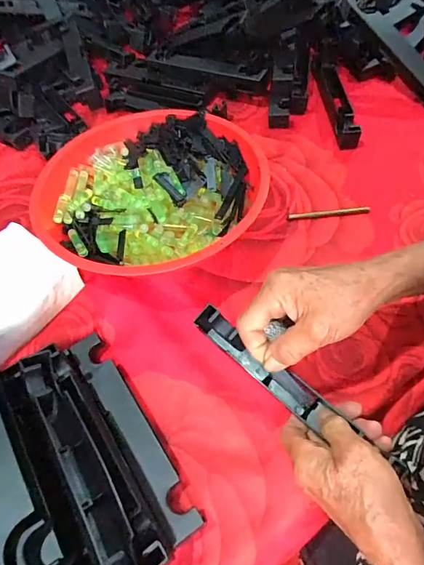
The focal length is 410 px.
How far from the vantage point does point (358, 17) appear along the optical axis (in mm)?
565

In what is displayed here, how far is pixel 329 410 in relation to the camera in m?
0.312

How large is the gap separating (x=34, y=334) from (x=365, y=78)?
604mm

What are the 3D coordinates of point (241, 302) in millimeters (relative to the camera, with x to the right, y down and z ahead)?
(30, 20, 424)

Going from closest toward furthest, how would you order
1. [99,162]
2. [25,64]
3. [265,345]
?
[265,345] < [99,162] < [25,64]

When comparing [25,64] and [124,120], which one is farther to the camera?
[25,64]

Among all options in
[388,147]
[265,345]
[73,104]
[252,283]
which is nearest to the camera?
[265,345]

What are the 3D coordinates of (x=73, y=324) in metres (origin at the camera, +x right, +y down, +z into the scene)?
(-0.140, 0.043, 0.413)

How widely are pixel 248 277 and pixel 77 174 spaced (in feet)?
0.786

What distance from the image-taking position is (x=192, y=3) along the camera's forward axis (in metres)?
0.751

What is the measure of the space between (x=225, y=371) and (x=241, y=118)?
413 mm

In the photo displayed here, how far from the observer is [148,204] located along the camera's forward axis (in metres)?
0.455

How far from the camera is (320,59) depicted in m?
0.641

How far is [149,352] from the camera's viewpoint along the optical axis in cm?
39.1

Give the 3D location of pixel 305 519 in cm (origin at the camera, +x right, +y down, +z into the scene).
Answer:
(7.5, 18.9, 32.5)

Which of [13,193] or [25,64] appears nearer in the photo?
[13,193]

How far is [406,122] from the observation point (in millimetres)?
571

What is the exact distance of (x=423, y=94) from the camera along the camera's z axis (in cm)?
57.9

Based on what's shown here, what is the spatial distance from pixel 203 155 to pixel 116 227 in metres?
0.132

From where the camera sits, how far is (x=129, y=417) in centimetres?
34.8

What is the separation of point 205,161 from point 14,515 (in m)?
0.376

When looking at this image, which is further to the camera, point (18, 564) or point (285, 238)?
point (285, 238)

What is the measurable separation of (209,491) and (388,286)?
21.1cm
